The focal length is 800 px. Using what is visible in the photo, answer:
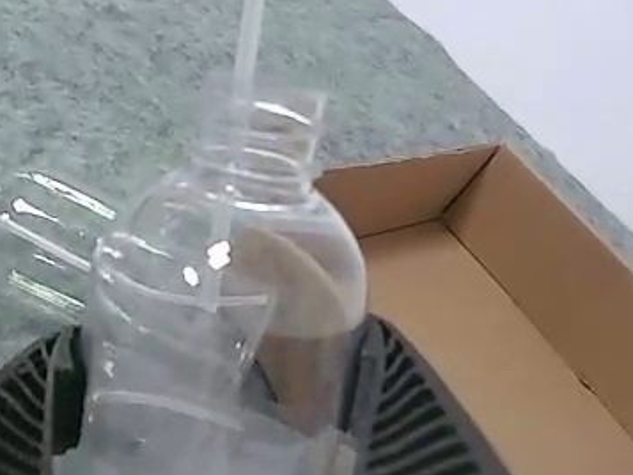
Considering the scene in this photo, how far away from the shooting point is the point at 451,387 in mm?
324

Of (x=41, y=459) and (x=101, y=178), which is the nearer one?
(x=41, y=459)

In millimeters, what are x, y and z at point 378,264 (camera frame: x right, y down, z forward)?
(27, 12, 353)

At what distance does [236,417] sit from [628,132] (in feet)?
1.37

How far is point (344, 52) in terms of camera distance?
0.48m

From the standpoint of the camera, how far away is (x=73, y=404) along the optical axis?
0.12 meters

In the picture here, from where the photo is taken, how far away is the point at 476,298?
0.37 meters

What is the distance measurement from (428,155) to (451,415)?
0.797 feet

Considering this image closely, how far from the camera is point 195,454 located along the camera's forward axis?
128 millimetres

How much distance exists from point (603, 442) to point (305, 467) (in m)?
0.25

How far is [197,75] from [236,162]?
0.891 feet

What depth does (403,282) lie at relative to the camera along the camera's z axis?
13.93 inches

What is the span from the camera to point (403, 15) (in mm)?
563

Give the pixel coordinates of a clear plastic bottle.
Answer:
(213,342)

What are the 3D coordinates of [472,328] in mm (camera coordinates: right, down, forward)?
(67, 39, 355)

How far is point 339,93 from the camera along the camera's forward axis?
1.451 ft

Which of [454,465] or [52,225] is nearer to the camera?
[454,465]

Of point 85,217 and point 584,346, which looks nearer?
point 85,217
